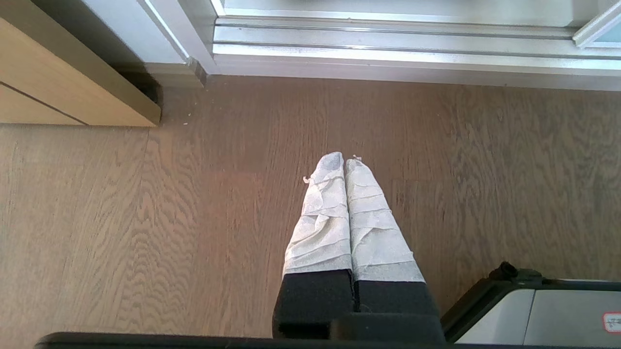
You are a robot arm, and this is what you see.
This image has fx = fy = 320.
Measured from the camera, the surface at (376,139) is 69.9 cm away.
Measured from the camera, the oak panel at pixel (58,92) is 53.8 cm away.
Measured from the camera, the surface at (239,36) is 67.6 cm away.
Measured from the camera, the surface at (389,83) is 72.4 cm away.
Measured from the camera, the surface at (498,61) is 65.2 cm away.
